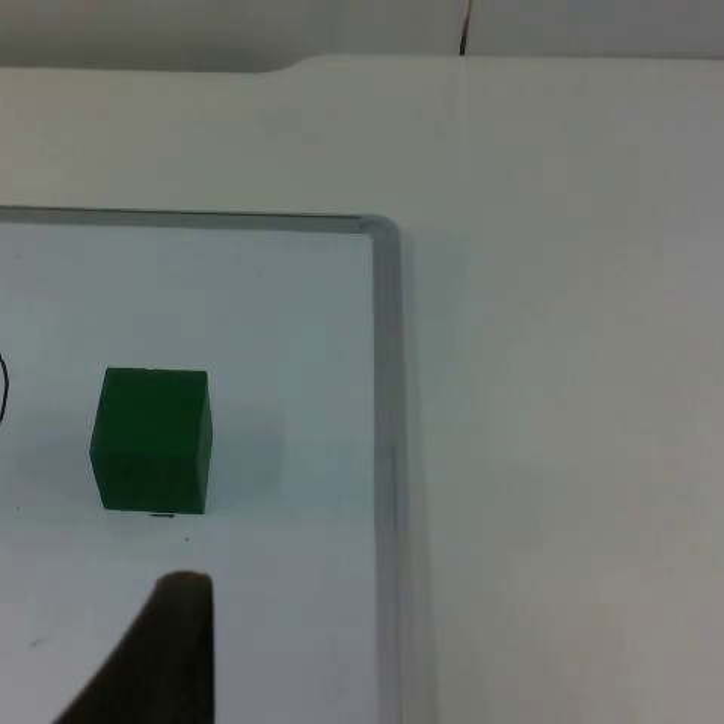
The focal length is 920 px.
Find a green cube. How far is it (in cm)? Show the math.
Location: (151, 441)
Endpoints: (145, 509), (158, 370)
Apparent size = √((158 - 145)² + (509 - 370)²) = 140 px
Real size ≈ 6.6 cm
Depth = focal length × real size / apparent size = 920 × 6.6 / 140 = 43.4 cm
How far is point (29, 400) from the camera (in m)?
0.483
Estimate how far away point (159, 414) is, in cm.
40.7
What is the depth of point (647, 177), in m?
0.595
